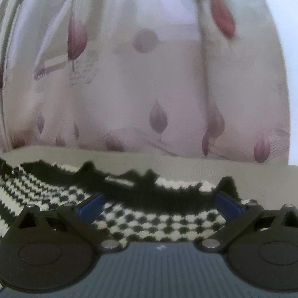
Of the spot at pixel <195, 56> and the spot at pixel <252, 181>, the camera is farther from the spot at pixel <195, 56>.
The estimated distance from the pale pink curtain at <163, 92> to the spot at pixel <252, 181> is 31.7 centimeters.
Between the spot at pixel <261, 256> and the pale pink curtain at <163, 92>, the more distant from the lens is the pale pink curtain at <163, 92>.
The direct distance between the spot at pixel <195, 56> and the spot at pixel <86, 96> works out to 33.2 centimeters.
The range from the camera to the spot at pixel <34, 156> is 48.7 centimeters.
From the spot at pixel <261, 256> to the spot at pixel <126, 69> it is 49.9 centimeters.
